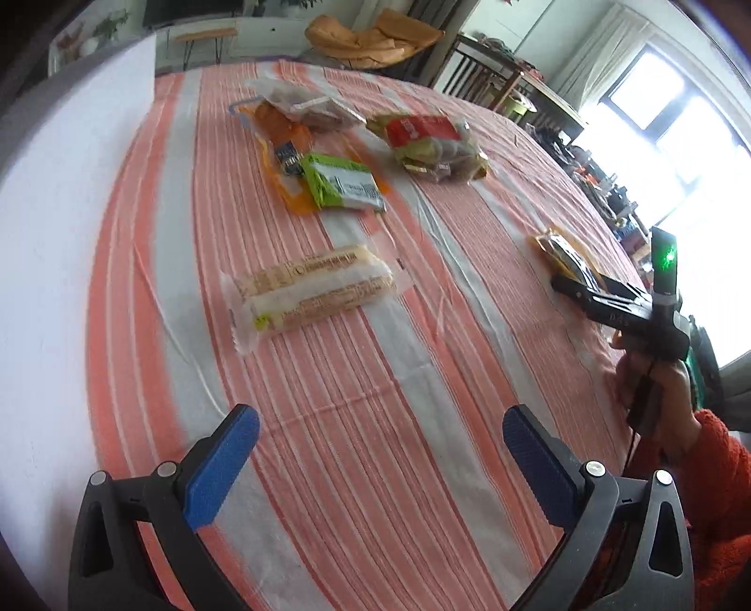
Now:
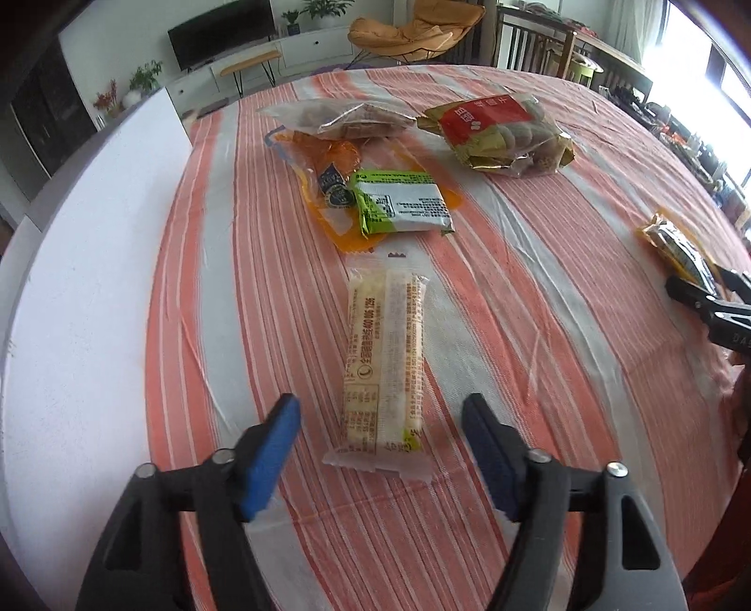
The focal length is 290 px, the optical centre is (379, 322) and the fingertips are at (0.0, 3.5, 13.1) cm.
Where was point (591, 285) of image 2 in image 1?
[486, 269]
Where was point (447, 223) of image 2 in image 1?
[381, 204]
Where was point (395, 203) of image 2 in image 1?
[343, 184]
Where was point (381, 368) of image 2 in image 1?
[322, 300]
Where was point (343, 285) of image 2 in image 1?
[292, 236]
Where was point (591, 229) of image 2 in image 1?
[490, 230]
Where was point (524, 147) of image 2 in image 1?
[448, 159]
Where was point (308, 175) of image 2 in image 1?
[268, 145]
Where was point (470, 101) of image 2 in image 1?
[411, 115]
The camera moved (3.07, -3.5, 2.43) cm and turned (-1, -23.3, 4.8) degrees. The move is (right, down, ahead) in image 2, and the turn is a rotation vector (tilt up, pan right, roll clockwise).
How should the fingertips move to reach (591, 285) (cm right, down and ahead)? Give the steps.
Same point in image 1: (486, 269)
Lens distortion: too large to triangulate
Depth ≈ 14.5 cm
Right of the camera ≈ 13.3 cm
Down from the camera ≈ -2.3 cm
From the fingertips = (right, down, depth) − fingertips = (13.3, -2.3, 14.5) − (0.0, 3.5, 13.1) = (13.3, -5.8, 1.4) cm
If I closed now, would that point be between the fingertips? no
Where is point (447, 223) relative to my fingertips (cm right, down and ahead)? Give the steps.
Same point in image 1: (381, 204)
Lens distortion: too large to triangulate
Depth ≈ 15.2 cm
Right of the camera ≈ 3.8 cm
Down from the camera ≈ -5.6 cm
From the fingertips = (right, down, depth) − fingertips = (3.8, -5.6, 15.2) − (0.0, 3.5, 13.1) = (3.8, -9.1, 2.1) cm
If I closed now, would that point be between the fingertips? no
